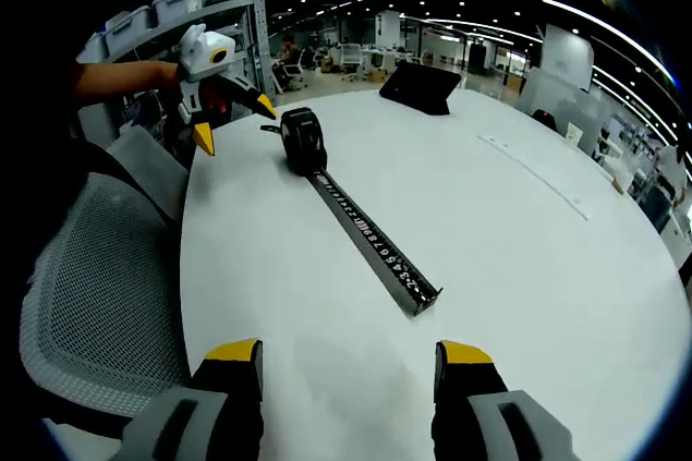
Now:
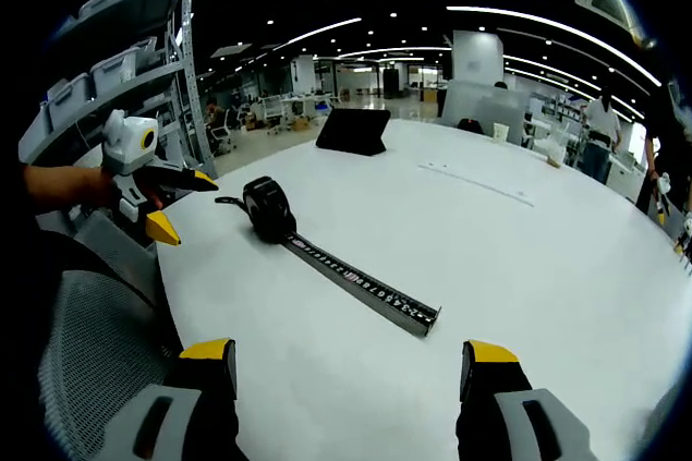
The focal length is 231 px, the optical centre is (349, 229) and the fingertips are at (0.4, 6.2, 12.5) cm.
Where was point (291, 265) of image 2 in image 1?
[309, 199]
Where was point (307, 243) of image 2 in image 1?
[331, 181]
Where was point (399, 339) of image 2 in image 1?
[387, 309]
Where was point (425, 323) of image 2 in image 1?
[419, 300]
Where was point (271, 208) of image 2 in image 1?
[302, 138]
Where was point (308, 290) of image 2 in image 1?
[317, 229]
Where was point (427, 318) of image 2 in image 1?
[423, 296]
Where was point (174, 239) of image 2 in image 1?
[210, 151]
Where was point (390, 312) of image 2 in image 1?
[387, 275]
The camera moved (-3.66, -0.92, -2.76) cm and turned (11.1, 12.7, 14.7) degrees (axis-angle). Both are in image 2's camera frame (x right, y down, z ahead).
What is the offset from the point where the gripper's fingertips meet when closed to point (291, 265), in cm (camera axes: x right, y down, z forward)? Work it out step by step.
Same point in image 1: (309, 199)
Lens distortion: small
With the camera's turn undone = (309, 199) rotated by (-11.1, -12.7, -14.7) degrees = (253, 262)
Disparity in x = 253 - 291 = -38 px
Pixels from centre = 253 - 349 = -96 px
Depth = (focal length * move right - pixels from centre * move ahead) / disparity = (231 * (-3.66) - (-96) * (-2.76)) / (-38) = (-845.46 - 264.96) / (-38) = -1110.42 / (-38) = 29.2 cm
Right of the camera: about -7.5 cm
Down from the camera: about 4.6 cm
Offset = (right, down, depth) - fingertips = (-7.5, 4.6, 29.2) - (0.4, 6.2, 12.5) = (-7.9, -1.6, 16.7) cm
Between the fingers? no
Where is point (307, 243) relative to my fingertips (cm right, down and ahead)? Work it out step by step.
Same point in image 1: (331, 181)
Lens distortion: small
With the camera's turn undone = (331, 181) rotated by (-11.1, -12.7, -14.7) degrees = (273, 238)
Disparity in x = 273 - 307 = -34 px
Pixels from centre = 273 - 349 = -76 px
Depth = (focal length * move right - pixels from centre * move ahead) / disparity = (231 * (-3.66) - (-76) * (-2.76)) / (-34) = (-845.46 - 209.76) / (-34) = -1055.22 / (-34) = 31.0 cm
Right of the camera = (x - centre x) * depth / focal length = (307 - 349) * 31.0 / 231 = -5.6 cm
Down from the camera = (y - centre y) * depth / focal length = (243 - 229) * 31.0 / 231 = 1.9 cm
Offset = (right, down, depth) - fingertips = (-5.6, 1.9, 31.0) - (0.4, 6.2, 12.5) = (-6.0, -4.3, 18.5) cm
Between the fingers? no
